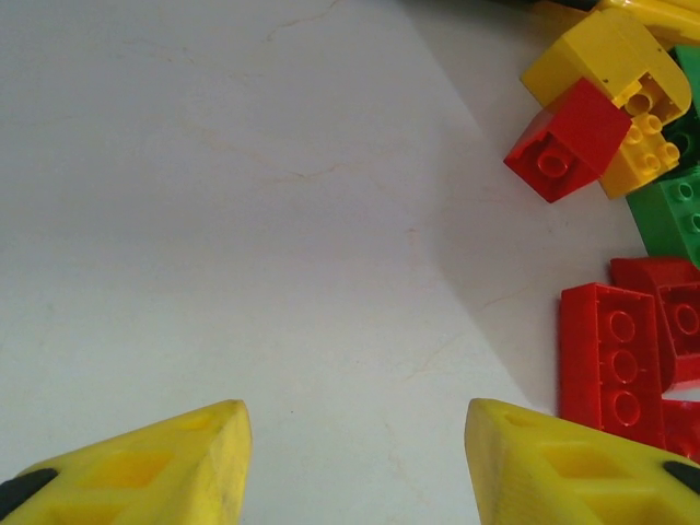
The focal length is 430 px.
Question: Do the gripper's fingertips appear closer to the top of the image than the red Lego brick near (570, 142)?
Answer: No.

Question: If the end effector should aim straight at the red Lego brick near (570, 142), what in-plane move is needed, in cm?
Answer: Move 9.0 centimetres right and 3.9 centimetres up.

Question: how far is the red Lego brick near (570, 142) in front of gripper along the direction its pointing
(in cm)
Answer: 11.4 centimetres in the pointing direction.

